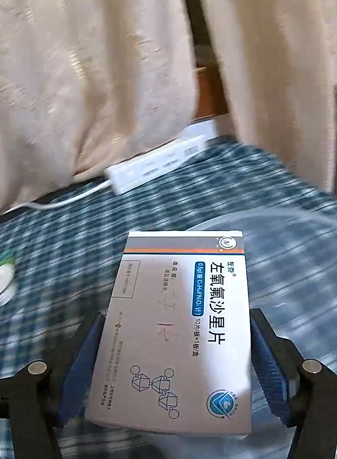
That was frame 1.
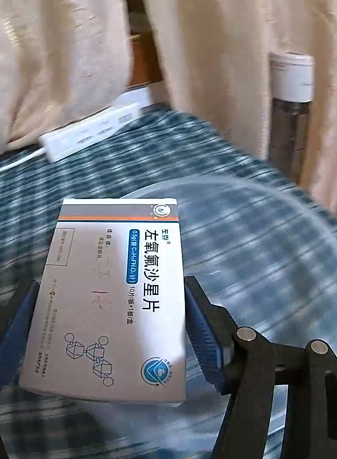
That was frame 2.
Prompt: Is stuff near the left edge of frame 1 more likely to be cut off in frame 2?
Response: yes

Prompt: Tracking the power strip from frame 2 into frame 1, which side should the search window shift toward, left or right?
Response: right

